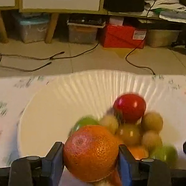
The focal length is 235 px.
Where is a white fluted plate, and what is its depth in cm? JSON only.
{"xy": [50, 106], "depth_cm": 25.6}
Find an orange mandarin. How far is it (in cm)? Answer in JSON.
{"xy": [91, 152], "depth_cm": 13.2}
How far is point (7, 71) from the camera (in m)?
0.94
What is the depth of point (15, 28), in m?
1.15
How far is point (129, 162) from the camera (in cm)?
11.3
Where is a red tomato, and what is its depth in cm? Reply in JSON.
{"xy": [130, 107], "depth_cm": 26.1}
